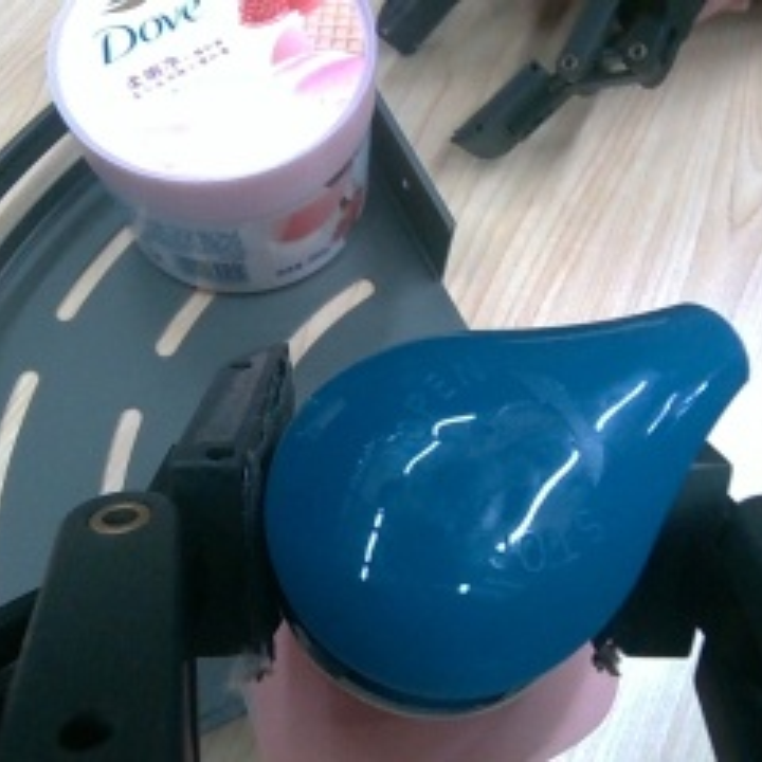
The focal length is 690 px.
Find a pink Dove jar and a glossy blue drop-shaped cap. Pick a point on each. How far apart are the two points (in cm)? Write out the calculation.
Pink Dove jar: pixel (214, 90), depth ≈ 19.5 cm
Glossy blue drop-shaped cap: pixel (484, 458), depth ≈ 7.5 cm
Offset across the image ≈ 10.6 cm
Depth offset = 19.5 - 7.5 = 12.0 cm
Distance = sqrt(offset across the image^2 + depth offset^2) = sqrt(10.6^2 + 12.0^2) = 16.0 cm
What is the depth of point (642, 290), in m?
0.254
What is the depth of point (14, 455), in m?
0.233
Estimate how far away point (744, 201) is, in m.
0.267
